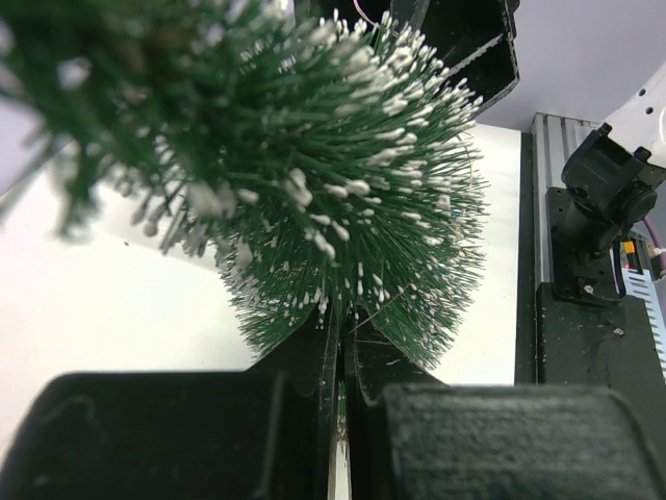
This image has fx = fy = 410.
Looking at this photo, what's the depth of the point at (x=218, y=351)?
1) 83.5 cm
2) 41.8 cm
2

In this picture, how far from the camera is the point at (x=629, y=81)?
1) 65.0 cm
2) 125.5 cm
1

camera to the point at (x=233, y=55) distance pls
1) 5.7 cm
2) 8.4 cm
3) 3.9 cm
2

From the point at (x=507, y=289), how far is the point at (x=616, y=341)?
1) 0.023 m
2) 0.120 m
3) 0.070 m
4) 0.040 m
2

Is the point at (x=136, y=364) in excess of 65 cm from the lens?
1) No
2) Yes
1

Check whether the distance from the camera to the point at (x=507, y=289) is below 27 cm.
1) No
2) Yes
1

